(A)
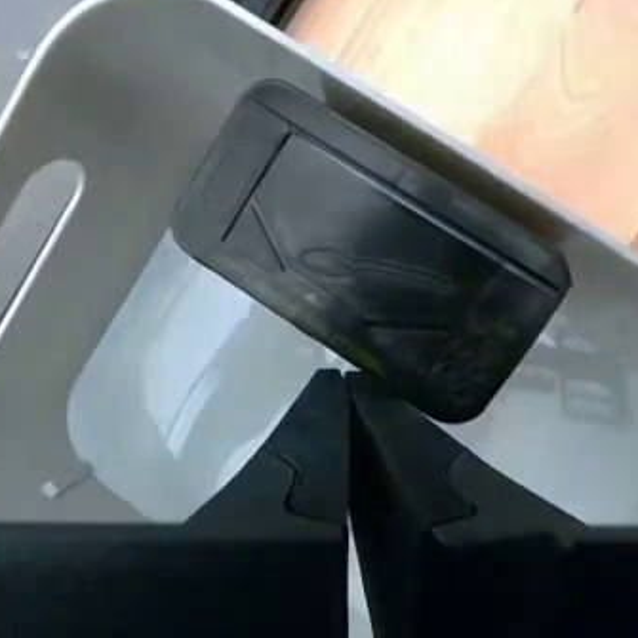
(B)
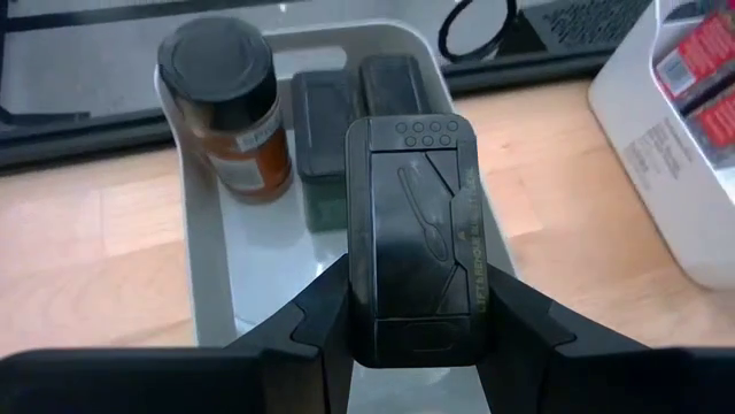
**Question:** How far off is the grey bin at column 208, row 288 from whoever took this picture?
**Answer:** Around 7.1 inches.

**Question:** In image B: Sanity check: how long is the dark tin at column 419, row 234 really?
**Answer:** It measures roughly 2.2 inches.

